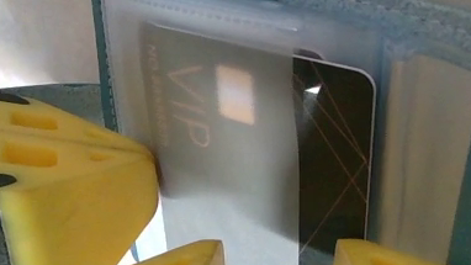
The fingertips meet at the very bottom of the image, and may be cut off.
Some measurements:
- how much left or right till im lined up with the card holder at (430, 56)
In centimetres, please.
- right by 2.3 centimetres
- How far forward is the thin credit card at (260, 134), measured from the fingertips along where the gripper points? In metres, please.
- roughly 0.016 metres
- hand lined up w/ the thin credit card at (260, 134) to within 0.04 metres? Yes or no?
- yes
